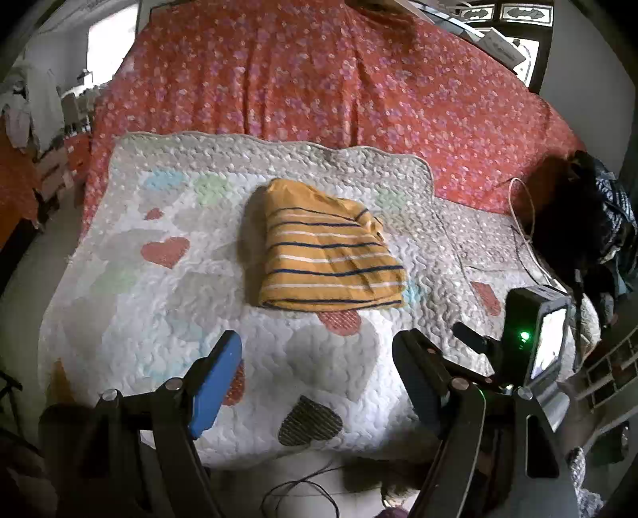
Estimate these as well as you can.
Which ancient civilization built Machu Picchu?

The Inca built Machu Picchu.

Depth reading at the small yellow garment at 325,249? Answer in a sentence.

From where the picture was taken, the small yellow garment at 325,249 is about 333 millimetres away.

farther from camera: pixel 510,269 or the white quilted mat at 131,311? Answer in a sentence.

Given pixel 510,269 and the white quilted mat at 131,311, the farther one from the lens is pixel 510,269.

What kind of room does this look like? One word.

Bedroom

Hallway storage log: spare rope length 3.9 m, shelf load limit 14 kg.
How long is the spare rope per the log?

3.9 m

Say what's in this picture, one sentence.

A folded yellow striped garment lies on a pale quilted cover with heart patches on a bed, with a red floral sheet behind it and dark gripper arms in front.

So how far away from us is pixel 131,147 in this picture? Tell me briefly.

Pixel 131,147 sits 409 millimetres from the camera.

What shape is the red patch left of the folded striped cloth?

It's heart-shaped.

